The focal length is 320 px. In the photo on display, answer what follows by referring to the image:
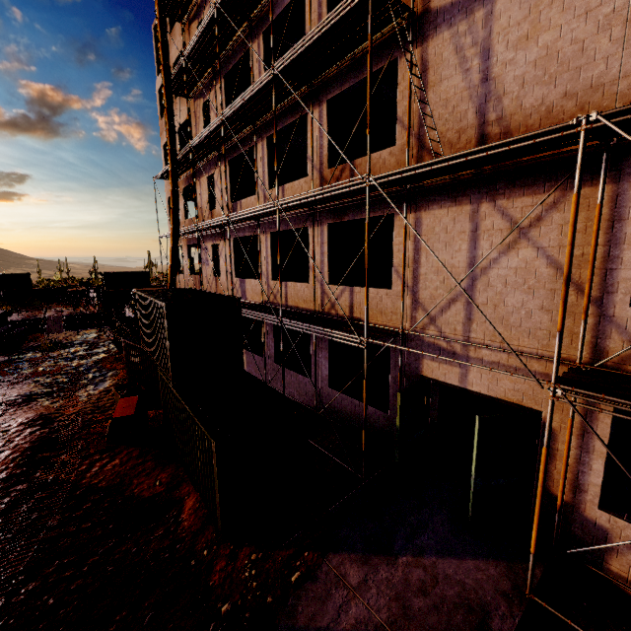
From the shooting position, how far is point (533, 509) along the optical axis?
710 centimetres

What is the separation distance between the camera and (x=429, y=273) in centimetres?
842

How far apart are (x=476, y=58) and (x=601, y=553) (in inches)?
417

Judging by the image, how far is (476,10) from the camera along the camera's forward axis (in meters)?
6.82

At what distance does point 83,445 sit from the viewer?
1134 cm

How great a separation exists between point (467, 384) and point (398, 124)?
714 cm

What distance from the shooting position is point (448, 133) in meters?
7.61

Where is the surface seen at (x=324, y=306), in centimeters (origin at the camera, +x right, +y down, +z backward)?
(35, -35, -1166)

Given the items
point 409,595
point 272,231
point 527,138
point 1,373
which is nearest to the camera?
point 527,138

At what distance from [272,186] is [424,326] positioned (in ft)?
31.3

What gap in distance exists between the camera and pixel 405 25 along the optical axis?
732 centimetres

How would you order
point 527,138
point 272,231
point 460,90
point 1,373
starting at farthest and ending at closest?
point 1,373 → point 272,231 → point 460,90 → point 527,138

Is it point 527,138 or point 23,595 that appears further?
point 23,595

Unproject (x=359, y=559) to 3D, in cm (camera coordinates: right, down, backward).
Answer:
(93, 516, -667)

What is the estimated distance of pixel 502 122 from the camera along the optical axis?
6.70 meters

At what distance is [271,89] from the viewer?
11031 millimetres

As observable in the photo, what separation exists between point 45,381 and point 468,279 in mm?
21958

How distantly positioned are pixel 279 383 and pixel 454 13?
13867 mm

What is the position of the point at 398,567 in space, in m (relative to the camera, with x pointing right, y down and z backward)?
(1.70, 5.15, -6.45)

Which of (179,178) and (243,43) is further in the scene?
(179,178)

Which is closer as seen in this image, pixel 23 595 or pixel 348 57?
pixel 23 595

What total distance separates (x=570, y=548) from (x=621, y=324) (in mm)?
4847

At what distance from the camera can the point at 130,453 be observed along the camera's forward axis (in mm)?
10781
